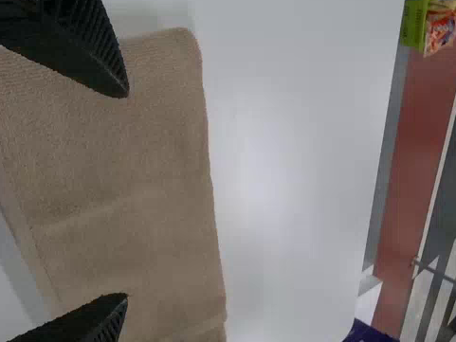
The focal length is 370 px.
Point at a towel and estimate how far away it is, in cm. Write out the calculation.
Location: (136, 189)
Endpoints: (18, 241), (214, 221)
Apparent size = √((214 − 18)² + (241 − 221)²) = 197 px
Real size ≈ 17.7 cm
Depth = focal length × real size / apparent size = 370 × 17.7 / 197 = 33.2 cm
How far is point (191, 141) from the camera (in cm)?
35.2
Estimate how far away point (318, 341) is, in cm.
74.3
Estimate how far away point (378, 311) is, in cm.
345.0
